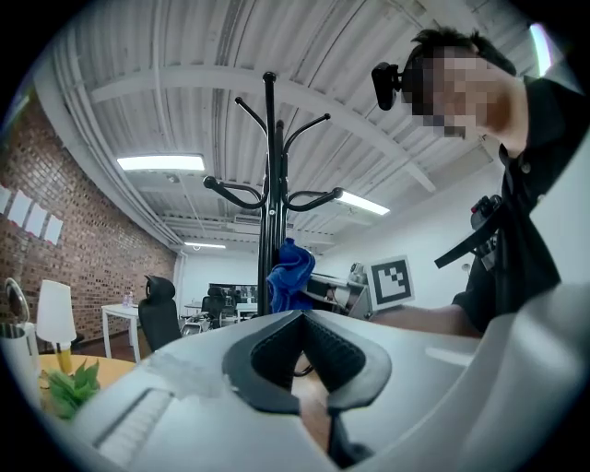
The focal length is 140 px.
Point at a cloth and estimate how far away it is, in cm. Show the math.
Location: (291, 275)
Edges: (268, 274), (310, 277)
Apparent size = √((310 − 268)² + (277 − 274)²) = 42 px
True size ≈ 5.6 cm
Distance = focal length × true size ÷ apparent size = 140 × 5.6 ÷ 42 = 18.7 cm
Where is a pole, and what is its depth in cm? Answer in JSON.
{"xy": [273, 184], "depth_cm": 25.3}
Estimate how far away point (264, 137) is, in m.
1.500
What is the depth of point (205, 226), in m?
2.953
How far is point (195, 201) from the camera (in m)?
2.480
